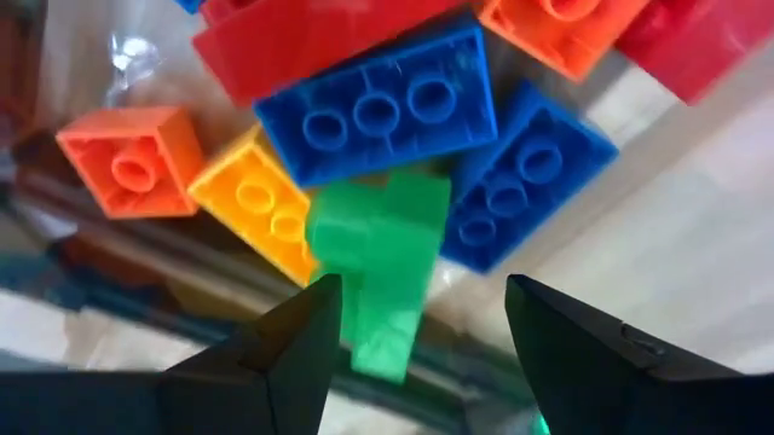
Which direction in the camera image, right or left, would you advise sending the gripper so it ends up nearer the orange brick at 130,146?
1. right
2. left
2

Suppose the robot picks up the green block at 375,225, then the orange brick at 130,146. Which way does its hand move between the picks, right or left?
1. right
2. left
2

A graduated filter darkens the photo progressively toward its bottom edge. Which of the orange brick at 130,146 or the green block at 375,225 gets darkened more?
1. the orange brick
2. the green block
2

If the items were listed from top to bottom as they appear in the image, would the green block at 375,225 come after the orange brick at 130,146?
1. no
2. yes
2

